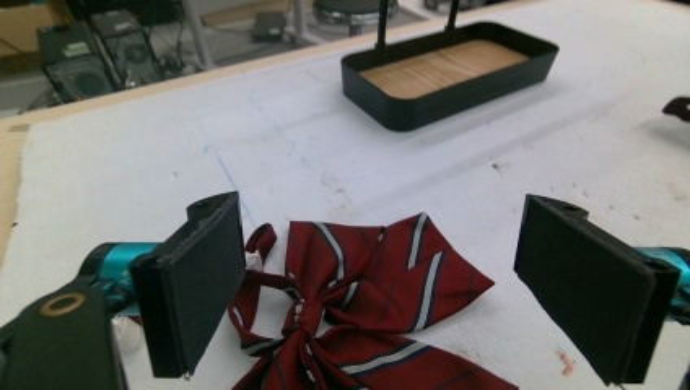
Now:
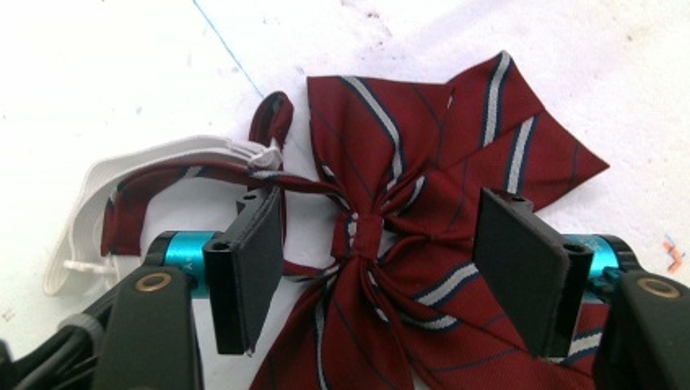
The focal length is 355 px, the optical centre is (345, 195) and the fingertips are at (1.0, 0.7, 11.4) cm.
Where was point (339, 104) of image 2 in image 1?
[307, 237]
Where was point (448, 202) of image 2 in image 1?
[376, 304]
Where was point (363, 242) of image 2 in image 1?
[305, 319]
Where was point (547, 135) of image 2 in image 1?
[452, 263]
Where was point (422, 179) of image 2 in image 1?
[355, 284]
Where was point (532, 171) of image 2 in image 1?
[442, 286]
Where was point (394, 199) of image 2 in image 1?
[333, 293]
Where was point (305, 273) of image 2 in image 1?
[258, 343]
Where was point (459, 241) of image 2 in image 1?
[383, 333]
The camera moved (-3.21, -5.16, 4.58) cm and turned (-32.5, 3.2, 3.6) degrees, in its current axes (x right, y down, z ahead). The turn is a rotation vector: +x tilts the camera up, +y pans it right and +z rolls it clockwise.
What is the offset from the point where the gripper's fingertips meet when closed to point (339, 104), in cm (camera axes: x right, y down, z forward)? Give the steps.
Same point in image 1: (307, 237)
Lens distortion: small
Corrected for the turn = (307, 237) rotated by (32.5, -3.2, -3.6) degrees = (277, 27)
Shift in y = 27 − 104 = -77 px
Pixels from centre = 27 − 195 = -168 px
Depth = (focal length × move down − pixels from centre × move ahead) / shift = (355 × (-5.16) − (-168) × 4.58) / (-77) = (-1831.8 − (-769.44)) / (-77) = -1062.36 / (-77) = 13.8 cm
Right of the camera = (x − centre x) × depth / focal length = (339 − 345) × 13.8 / 355 = -0.2 cm
Down from the camera = (y − centre y) × depth / focal length = (104 − 195) × 13.8 / 355 = -3.5 cm
From the fingertips = (right, down, depth) − fingertips = (-0.2, -3.5, 13.8) − (1.0, 0.7, 11.4) = (-1.2, -4.2, 2.4) cm
Would the fingertips close on that exact spot? no
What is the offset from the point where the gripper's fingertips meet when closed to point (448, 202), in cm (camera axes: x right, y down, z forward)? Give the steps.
Same point in image 1: (376, 304)
Lens distortion: small
Corrected for the turn = (376, 304) rotated by (32.5, -3.2, -3.6) degrees = (356, 96)
Shift in y = 96 − 202 = -106 px
Pixels from centre = 96 − 195 = -99 px
Depth = (focal length × move down − pixels from centre × move ahead) / shift = (355 × (-5.16) − (-99) × 4.58) / (-106) = (-1831.8 − (-453.42)) / (-106) = -1378.38 / (-106) = 13.0 cm
Right of the camera = (x − centre x) × depth / focal length = (448 − 345) × 13.0 / 355 = 3.8 cm
Down from the camera = (y − centre y) × depth / focal length = (202 − 195) × 13.0 / 355 = 0.3 cm
From the fingertips = (right, down, depth) − fingertips = (3.8, 0.3, 13.0) − (1.0, 0.7, 11.4) = (2.8, -0.4, 1.6) cm
Would the fingertips close on that exact spot? no
